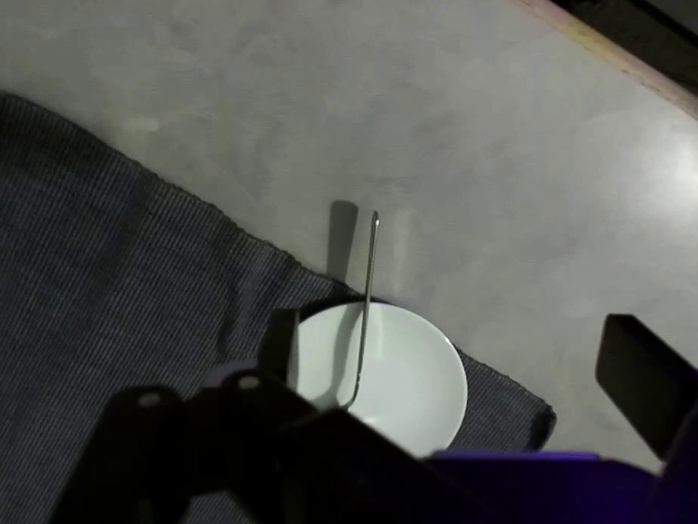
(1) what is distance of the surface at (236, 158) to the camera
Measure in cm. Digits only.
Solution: 33.8
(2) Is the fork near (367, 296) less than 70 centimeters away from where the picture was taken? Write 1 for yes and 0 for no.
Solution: 1
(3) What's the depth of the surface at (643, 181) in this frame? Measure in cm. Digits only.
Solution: 35.0
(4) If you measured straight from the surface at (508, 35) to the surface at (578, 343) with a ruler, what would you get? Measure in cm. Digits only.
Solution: 21.0
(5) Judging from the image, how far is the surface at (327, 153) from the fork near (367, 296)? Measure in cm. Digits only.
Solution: 9.2
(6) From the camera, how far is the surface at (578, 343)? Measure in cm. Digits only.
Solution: 38.7
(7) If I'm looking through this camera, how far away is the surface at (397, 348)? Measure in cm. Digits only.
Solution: 37.0
